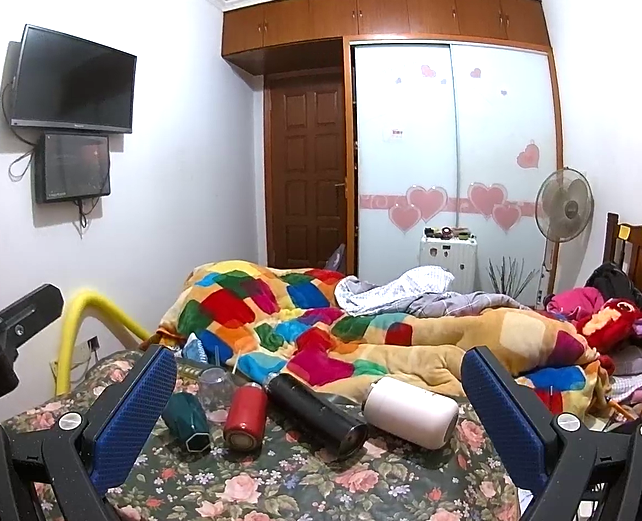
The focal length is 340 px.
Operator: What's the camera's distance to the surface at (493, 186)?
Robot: 6.8 feet
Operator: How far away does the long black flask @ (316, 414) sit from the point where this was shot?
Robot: 1.6 feet
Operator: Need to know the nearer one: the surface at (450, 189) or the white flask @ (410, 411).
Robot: the white flask @ (410, 411)
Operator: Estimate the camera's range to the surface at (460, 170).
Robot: 7.0 feet
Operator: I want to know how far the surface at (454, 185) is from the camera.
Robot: 7.1 feet
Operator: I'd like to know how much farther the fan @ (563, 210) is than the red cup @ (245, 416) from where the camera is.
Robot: 3.4 feet
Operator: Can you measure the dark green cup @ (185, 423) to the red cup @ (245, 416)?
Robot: 0.3 feet
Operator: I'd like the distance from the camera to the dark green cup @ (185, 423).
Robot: 1.5 feet
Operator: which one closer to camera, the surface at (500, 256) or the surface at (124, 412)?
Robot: the surface at (124, 412)
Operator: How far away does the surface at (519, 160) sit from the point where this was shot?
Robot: 6.5 feet
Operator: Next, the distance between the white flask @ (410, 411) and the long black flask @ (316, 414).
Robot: 0.5 feet
